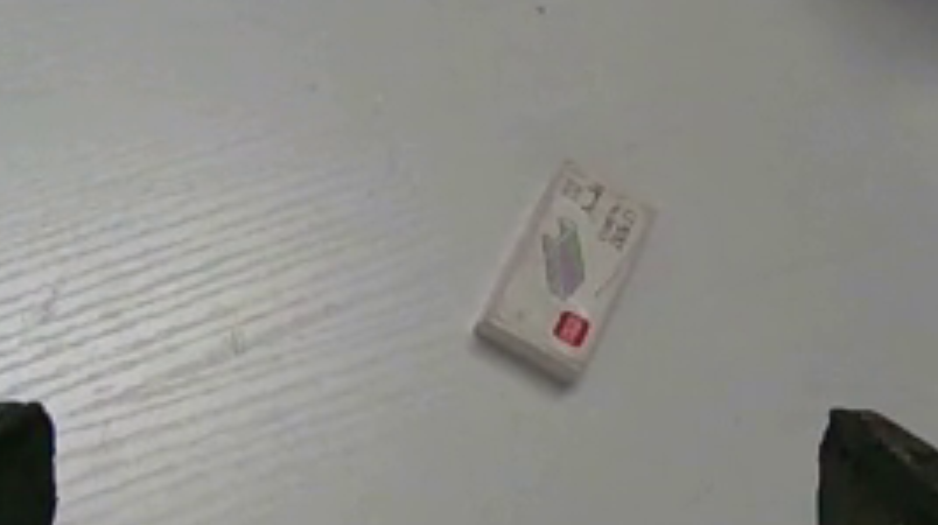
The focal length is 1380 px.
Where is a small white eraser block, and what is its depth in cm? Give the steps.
Pixel: (579, 250)
Opposite edges: (524, 359), (612, 183)
Apparent size = √((612 - 524)² + (359 - 183)²) = 197 px
Actual size ≈ 5.7 cm
Distance = focal length · actual size / apparent size = 1380 · 5.7 / 197 = 39.9 cm
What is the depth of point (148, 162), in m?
0.365
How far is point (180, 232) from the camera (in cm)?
36.2
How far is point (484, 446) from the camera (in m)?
0.370
